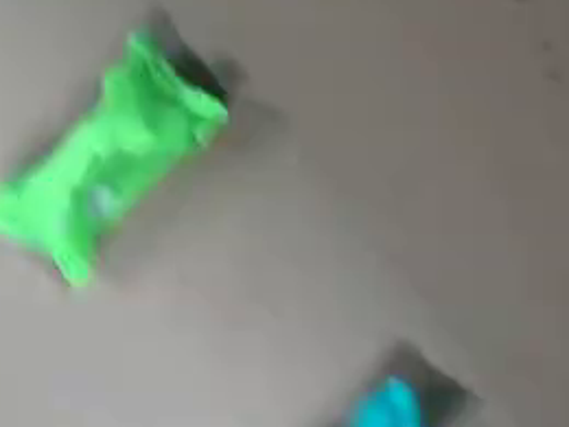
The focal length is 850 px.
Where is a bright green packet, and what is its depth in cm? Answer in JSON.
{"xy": [152, 119], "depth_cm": 39.3}
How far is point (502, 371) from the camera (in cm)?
44.0
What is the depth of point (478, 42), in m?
0.411
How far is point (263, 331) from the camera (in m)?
0.437
